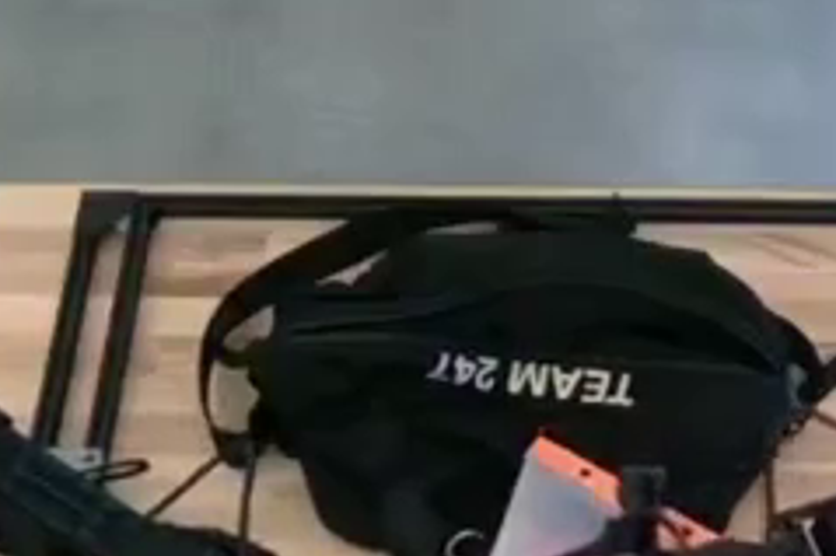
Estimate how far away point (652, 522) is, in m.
0.837
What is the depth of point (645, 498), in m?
0.821
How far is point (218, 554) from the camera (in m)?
0.778
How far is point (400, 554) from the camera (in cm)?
79.3
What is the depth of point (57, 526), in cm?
71.3
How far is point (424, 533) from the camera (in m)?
0.785
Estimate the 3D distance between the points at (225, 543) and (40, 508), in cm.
12.9
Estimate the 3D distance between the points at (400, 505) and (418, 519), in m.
0.021
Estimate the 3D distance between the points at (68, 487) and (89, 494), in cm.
1.4
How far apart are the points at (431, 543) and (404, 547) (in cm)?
2.0
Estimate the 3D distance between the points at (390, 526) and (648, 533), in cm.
19.3
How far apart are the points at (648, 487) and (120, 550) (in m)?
0.370
